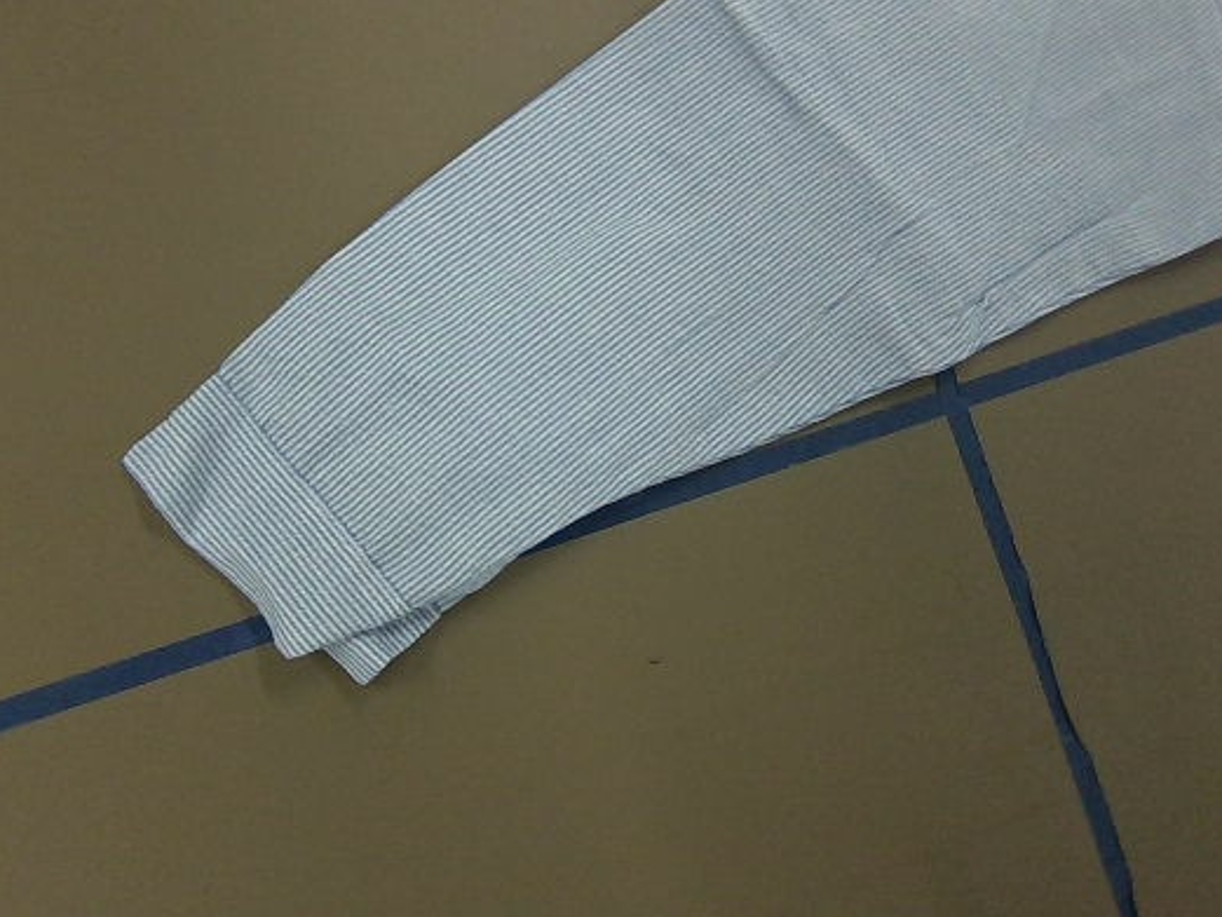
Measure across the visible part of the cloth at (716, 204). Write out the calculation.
True span ≈ 16.6 cm
Edge pixels: (636, 23), (811, 420)
Apparent span = √((811 - 636)² + (420 - 23)²) = 434 px
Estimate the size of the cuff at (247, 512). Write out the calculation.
True span ≈ 9.8 cm
Edge pixels: (167, 417), (352, 636)
Apparent span = √((352 - 167)² + (636 - 417)²) = 287 px
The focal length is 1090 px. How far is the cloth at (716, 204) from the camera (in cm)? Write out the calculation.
Depth = focal length · true span / apparent span = 1090 · 16.6 / 434 = 41.7 cm
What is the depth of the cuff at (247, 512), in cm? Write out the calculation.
Depth = focal length · true span / apparent span = 1090 · 9.8 / 287 = 37.2 cm
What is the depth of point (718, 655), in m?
0.398
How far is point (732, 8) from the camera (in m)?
0.423
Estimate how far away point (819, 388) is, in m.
0.414
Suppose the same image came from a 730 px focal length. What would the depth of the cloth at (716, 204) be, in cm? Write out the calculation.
Depth = focal length · true span / apparent span = 730 · 16.6 / 434 = 27.9 cm
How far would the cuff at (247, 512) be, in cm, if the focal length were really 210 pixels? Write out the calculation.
Depth = focal length · true span / apparent span = 210 · 9.8 / 287 = 7.2 cm
